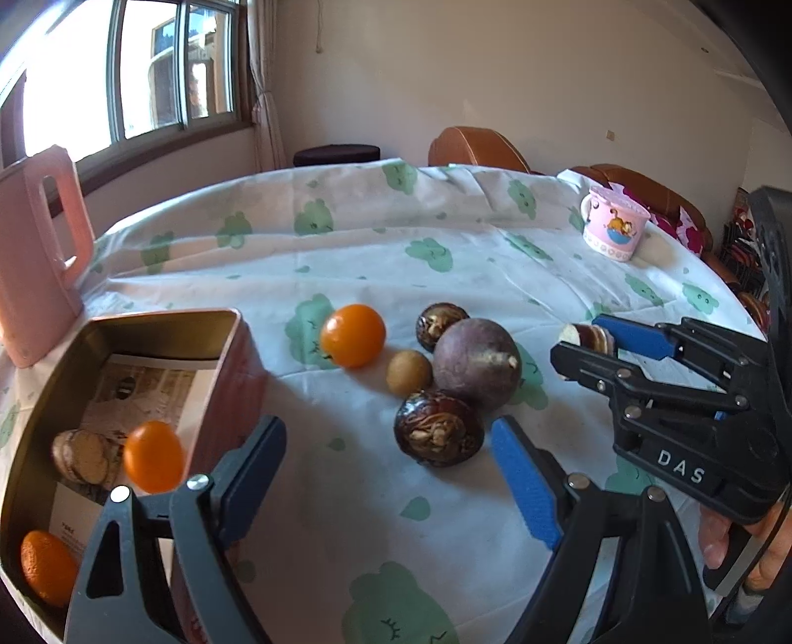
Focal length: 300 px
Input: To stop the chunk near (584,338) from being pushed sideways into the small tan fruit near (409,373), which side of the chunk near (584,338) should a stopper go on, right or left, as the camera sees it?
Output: left
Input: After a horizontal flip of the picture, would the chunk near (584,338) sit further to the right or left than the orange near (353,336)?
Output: left
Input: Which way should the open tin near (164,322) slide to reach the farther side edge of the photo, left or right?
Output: right
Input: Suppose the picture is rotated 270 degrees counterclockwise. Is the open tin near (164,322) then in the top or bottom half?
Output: top
